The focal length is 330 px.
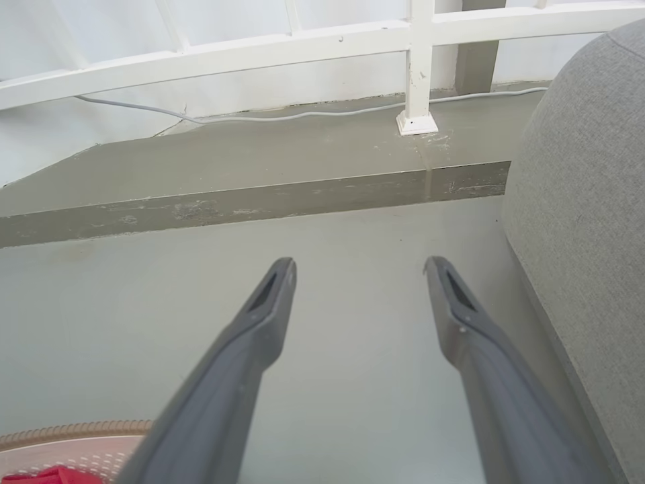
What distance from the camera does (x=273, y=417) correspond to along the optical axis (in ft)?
1.24

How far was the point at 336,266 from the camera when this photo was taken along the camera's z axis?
516 millimetres

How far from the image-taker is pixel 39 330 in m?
0.53

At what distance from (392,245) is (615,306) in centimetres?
33.4

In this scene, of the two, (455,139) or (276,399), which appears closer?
(276,399)

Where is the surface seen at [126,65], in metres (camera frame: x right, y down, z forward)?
(-0.329, -0.297, 0.565)

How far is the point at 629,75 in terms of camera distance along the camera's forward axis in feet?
0.67

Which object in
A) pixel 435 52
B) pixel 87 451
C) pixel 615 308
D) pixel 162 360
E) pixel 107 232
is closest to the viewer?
pixel 615 308

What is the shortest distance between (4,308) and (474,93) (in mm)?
1024

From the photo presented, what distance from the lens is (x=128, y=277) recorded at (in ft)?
1.89

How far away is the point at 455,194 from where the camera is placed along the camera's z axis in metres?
0.57

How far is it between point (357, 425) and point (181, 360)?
0.25 meters

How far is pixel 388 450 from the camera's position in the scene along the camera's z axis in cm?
33.4

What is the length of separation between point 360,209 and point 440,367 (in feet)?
1.01

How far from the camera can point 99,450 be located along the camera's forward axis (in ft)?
0.89

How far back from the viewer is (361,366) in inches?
15.73

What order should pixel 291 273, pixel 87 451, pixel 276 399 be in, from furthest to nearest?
pixel 276 399, pixel 87 451, pixel 291 273

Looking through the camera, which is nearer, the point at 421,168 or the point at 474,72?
the point at 421,168

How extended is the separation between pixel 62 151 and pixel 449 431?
938 millimetres

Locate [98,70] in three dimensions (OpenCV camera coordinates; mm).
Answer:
(-380, -292, 571)

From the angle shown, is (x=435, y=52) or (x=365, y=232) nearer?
(x=365, y=232)

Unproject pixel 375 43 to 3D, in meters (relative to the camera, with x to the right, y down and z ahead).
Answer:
(0.085, -0.321, 0.521)

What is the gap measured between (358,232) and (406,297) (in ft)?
0.49
